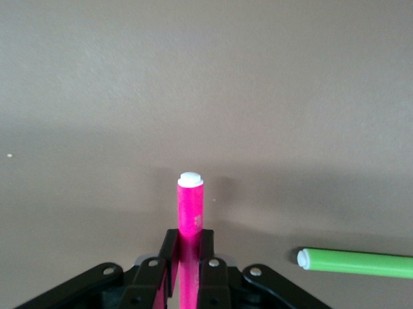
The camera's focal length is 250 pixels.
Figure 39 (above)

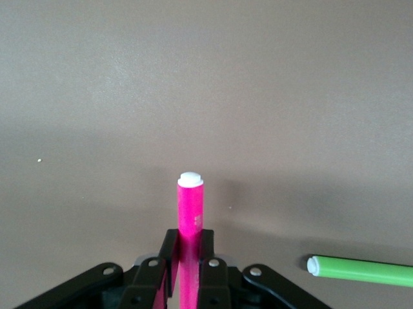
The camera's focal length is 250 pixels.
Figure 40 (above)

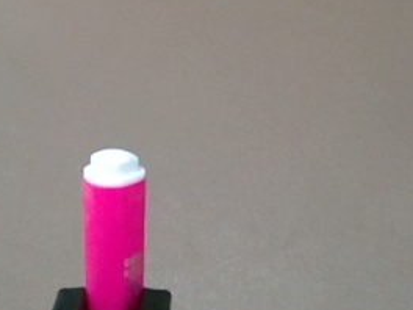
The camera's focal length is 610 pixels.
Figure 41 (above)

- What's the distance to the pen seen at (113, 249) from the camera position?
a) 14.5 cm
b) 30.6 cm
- a
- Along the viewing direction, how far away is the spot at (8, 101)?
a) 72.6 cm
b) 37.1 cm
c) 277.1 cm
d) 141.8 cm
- b
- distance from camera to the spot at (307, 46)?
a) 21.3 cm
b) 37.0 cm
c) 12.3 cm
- b
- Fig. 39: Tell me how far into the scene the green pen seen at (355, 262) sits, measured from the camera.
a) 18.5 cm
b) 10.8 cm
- a
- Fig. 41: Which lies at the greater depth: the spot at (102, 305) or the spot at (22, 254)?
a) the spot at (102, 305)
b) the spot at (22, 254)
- b
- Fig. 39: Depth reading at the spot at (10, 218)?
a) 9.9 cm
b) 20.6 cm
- b
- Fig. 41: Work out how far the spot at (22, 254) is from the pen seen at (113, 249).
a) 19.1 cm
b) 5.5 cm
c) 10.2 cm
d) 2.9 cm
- a
